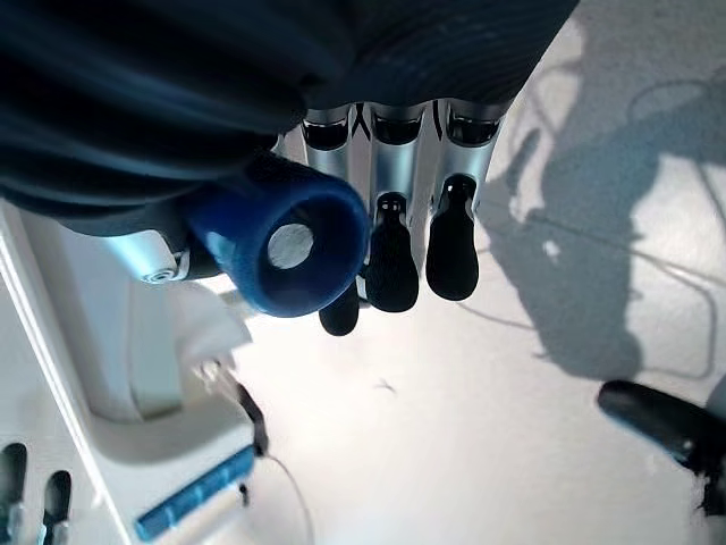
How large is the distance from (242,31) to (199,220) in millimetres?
37

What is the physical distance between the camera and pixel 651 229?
40.7 cm

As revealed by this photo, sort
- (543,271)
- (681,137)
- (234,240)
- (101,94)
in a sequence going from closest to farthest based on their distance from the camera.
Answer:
(101,94)
(234,240)
(681,137)
(543,271)

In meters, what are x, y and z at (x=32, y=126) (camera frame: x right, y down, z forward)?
(-0.038, -0.020, 0.043)

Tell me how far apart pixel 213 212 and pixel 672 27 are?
0.494 meters

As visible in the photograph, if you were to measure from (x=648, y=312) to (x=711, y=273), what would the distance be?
0.238 ft

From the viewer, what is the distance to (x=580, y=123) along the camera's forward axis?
1.348 feet

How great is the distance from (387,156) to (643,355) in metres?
0.497

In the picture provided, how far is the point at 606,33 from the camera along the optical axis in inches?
14.49

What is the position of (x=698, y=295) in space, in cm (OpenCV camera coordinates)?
(39.5, 0.7, 39.8)

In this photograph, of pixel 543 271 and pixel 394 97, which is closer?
pixel 394 97

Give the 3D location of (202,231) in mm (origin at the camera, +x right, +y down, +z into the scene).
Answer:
(-30, -12, 74)

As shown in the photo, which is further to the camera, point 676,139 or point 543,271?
point 543,271

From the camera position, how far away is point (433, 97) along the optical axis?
8.5 centimetres

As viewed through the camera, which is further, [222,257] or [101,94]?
[222,257]

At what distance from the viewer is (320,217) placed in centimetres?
8.1

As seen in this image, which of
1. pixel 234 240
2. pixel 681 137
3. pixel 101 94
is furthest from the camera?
pixel 681 137

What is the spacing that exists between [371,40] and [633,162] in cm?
46.6

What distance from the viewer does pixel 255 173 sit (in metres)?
0.071

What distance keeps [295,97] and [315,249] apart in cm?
3.4

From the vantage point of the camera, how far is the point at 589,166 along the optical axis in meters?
0.422

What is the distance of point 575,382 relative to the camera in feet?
1.631

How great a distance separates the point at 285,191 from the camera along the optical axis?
0.070m
